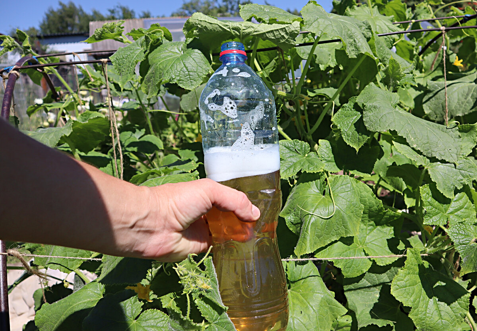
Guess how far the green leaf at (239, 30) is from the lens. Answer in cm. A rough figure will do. 73
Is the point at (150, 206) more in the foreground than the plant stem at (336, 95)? Yes.
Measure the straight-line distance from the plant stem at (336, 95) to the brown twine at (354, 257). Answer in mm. 243
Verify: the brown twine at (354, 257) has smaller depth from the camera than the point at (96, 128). Yes.
